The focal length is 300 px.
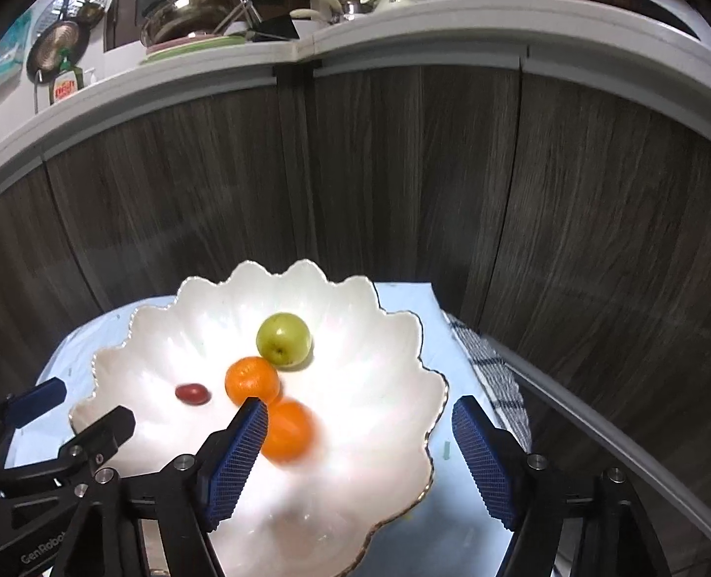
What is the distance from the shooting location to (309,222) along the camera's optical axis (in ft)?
1.967

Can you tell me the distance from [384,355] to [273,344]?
0.091m

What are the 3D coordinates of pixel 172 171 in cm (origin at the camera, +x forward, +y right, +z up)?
(38.1, -27.9, 18.7)

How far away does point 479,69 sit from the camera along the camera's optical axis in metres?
0.218

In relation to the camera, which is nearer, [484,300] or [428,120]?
[428,120]

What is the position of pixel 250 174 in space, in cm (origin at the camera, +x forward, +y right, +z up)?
(47.1, -17.8, 19.8)

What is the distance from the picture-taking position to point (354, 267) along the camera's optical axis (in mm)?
546

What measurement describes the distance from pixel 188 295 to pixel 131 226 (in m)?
0.235

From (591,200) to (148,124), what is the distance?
1.777 ft

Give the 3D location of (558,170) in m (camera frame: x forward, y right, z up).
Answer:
(0.206, 0.175, 0.108)

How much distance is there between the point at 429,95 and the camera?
0.278 meters

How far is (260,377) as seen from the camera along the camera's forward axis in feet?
0.703

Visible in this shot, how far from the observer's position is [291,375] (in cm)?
25.4

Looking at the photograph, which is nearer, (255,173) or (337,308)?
(337,308)

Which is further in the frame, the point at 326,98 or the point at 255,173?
the point at 255,173

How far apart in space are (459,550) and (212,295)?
304 millimetres

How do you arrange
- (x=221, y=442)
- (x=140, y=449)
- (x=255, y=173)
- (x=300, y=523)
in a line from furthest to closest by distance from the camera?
(x=255, y=173) → (x=140, y=449) → (x=300, y=523) → (x=221, y=442)

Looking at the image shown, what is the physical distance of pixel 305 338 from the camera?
246 millimetres

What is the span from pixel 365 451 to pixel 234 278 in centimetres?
20.4

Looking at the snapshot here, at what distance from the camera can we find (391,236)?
43.3 centimetres

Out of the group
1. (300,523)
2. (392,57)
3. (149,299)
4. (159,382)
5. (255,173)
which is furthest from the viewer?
(255,173)

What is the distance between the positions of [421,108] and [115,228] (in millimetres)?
457

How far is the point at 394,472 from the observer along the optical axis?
15.2cm
